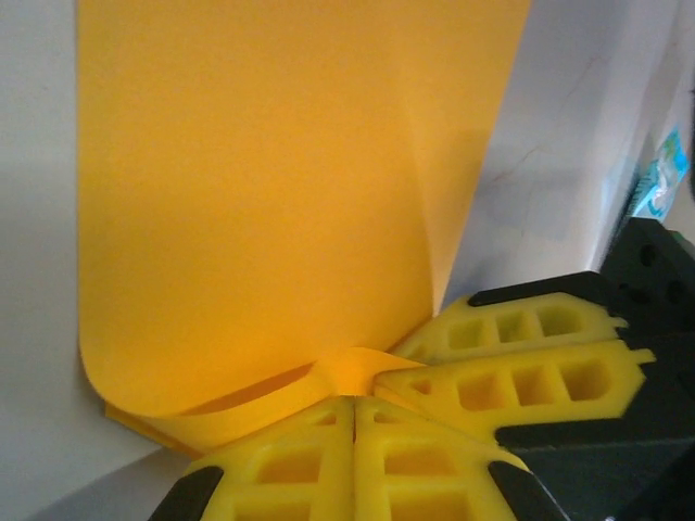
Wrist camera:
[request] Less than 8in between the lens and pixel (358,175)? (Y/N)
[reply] Y
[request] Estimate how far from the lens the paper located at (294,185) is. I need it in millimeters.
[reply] 81mm
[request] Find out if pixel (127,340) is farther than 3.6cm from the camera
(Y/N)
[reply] Y
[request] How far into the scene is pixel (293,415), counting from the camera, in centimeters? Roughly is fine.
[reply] 8cm
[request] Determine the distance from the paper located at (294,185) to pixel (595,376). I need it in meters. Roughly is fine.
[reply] 0.08m
